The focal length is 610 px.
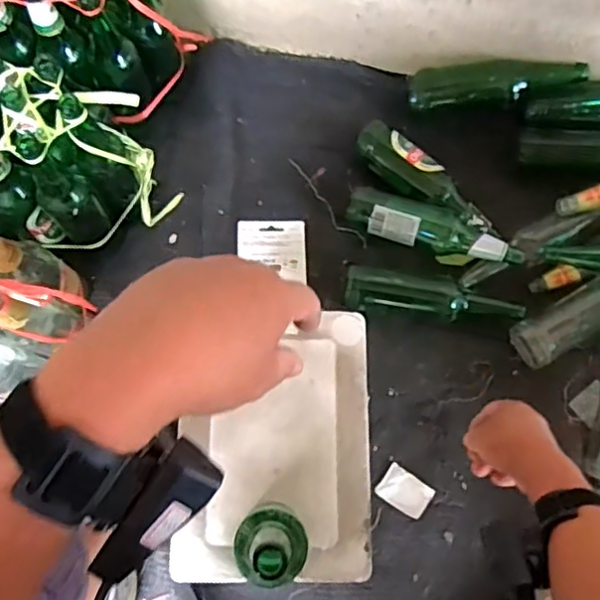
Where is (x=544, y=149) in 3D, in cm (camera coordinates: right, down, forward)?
(38.1, -23.4, 94.6)

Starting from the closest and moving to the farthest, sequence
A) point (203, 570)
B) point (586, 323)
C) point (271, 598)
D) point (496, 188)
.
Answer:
1. point (203, 570)
2. point (271, 598)
3. point (586, 323)
4. point (496, 188)

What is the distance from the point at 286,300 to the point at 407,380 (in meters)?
0.585

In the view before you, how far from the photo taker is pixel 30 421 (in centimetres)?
25.5

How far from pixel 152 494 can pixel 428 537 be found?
0.638 m

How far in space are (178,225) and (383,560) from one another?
564 mm

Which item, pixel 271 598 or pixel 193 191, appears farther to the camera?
pixel 193 191

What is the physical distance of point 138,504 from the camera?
28.3 centimetres

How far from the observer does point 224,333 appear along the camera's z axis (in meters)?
0.290

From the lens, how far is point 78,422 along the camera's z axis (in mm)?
260

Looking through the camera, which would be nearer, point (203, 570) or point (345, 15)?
point (203, 570)

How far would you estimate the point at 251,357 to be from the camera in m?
0.305

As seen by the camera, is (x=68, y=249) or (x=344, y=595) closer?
(x=344, y=595)

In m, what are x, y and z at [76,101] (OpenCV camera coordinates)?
(-0.258, -0.229, 0.703)

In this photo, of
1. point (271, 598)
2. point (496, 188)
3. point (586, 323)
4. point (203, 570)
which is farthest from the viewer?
point (496, 188)

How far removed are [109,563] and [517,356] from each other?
2.429 ft

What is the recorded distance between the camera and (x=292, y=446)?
0.732 m

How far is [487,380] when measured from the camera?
0.888 meters

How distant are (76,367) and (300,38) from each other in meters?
0.856

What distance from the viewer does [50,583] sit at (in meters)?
0.416

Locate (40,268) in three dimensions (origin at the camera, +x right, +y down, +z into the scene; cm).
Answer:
(-31.8, -3.8, 74.5)

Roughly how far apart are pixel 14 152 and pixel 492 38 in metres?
0.690

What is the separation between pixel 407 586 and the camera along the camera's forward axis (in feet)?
2.644
